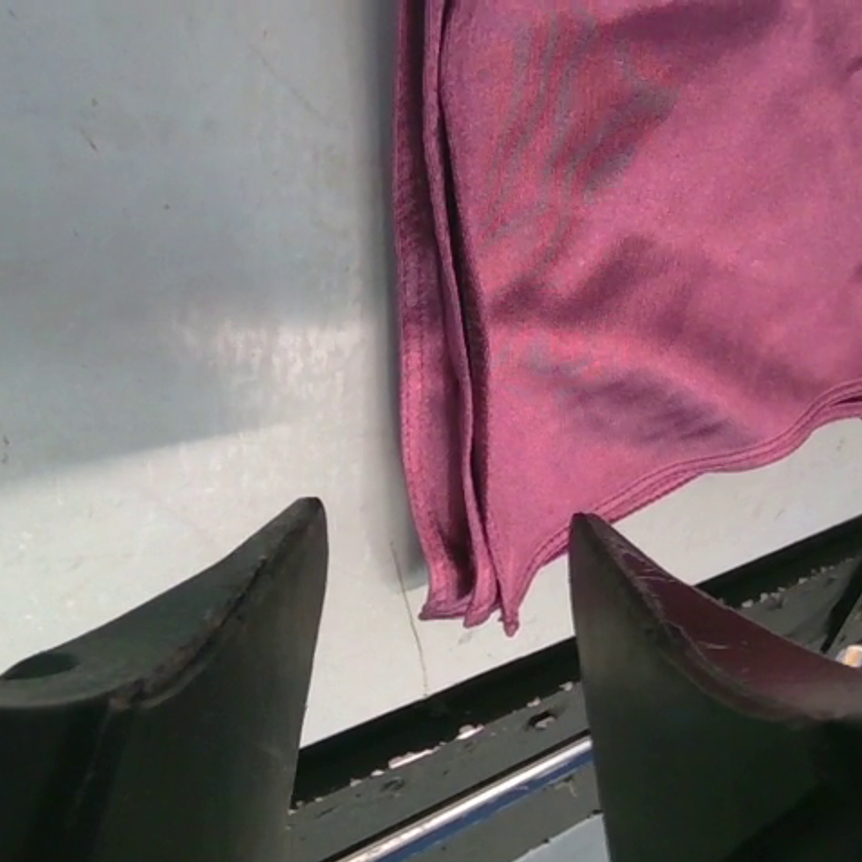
Q: At what distance from the camera does the cloth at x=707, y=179 appear? Round it. Write numbers in words.
A: Twenty centimetres.
Q: Gripper needs to go left or right to reach the cloth?
A: Right.
